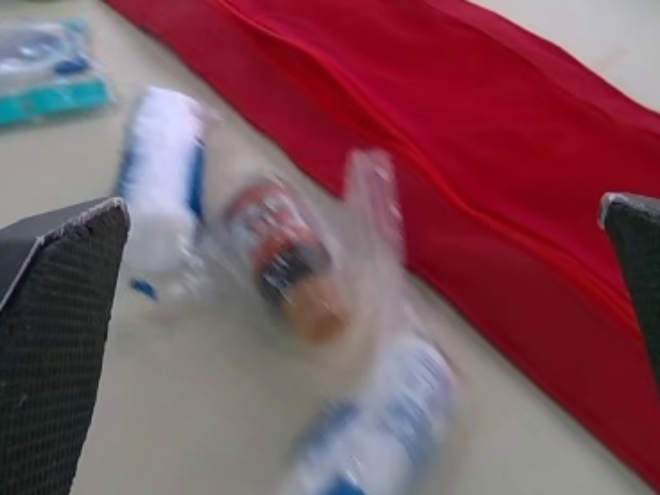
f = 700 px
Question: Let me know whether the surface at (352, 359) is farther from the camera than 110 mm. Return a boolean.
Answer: True

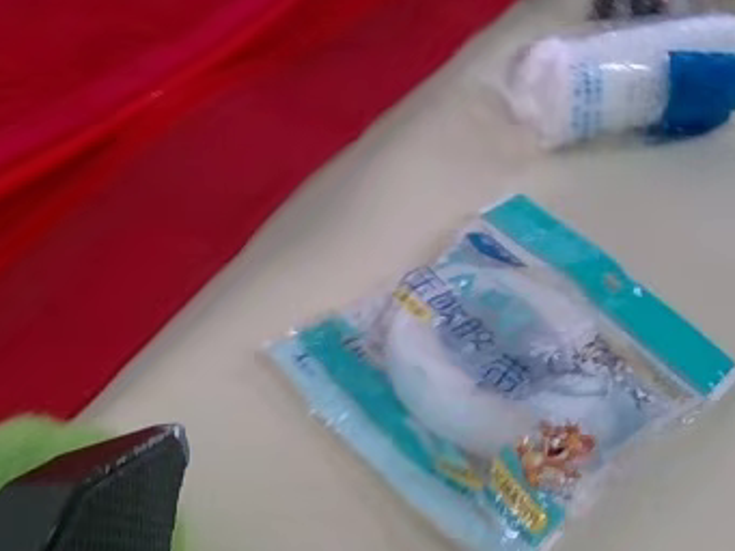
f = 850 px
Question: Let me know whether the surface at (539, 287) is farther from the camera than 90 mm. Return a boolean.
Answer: True

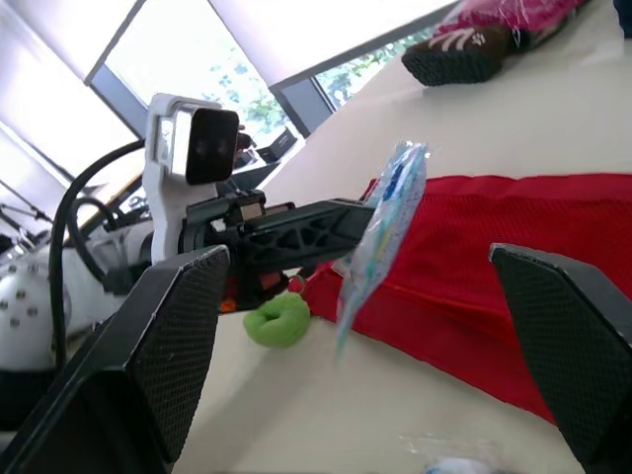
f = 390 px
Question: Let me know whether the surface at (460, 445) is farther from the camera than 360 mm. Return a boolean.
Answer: False

